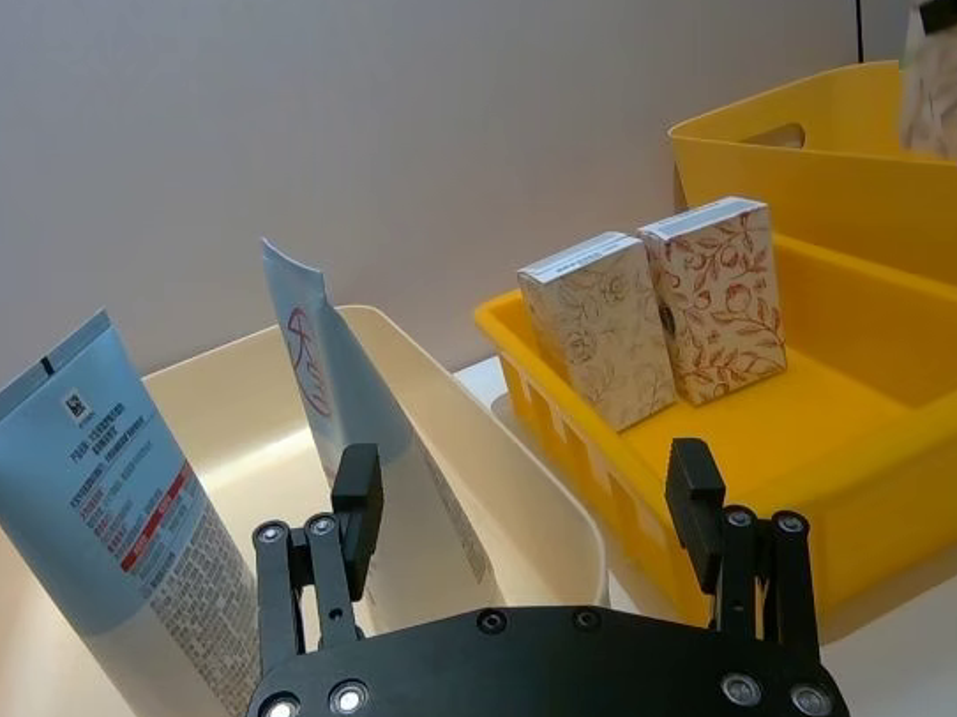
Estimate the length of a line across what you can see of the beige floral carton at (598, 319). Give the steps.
Actual span ≈ 10.3 cm
Opposite edges: (574, 245), (633, 423)
Apparent span = √((633 − 574)² + (423 − 245)²) = 188 px
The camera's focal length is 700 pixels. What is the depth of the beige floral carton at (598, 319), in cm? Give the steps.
Depth = focal length × actual span ÷ apparent span = 700 × 10.3 ÷ 188 = 38.4 cm
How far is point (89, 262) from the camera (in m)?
0.41
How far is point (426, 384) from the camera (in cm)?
37.8
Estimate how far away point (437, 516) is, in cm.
23.4
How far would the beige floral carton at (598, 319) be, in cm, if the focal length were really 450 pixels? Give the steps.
Depth = focal length × actual span ÷ apparent span = 450 × 10.3 ÷ 188 = 24.7 cm
